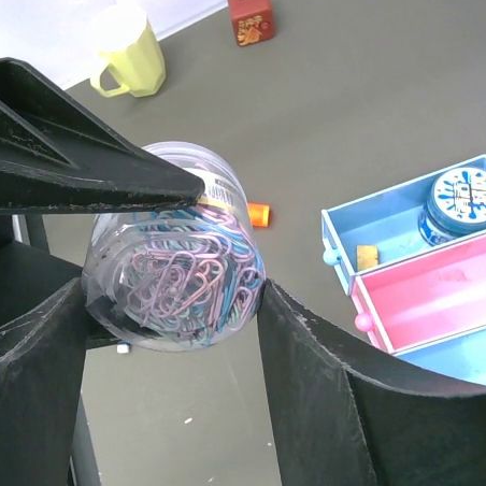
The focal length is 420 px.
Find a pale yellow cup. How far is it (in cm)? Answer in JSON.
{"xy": [125, 40], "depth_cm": 53.8}
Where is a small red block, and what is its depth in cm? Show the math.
Location: (248, 1)
Edges: (231, 18), (272, 9)
Size in the image = √((272 − 231)² + (18 − 9)²) = 42 px
Actual size ≈ 5.6 cm
Distance from the camera = focal length × actual size / size in the image = 420 × 5.6 / 42 = 56.0 cm
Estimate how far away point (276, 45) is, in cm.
60.8
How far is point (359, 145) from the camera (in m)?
0.520
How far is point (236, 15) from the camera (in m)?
0.578
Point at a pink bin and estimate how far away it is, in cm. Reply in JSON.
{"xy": [469, 286], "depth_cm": 43.1}
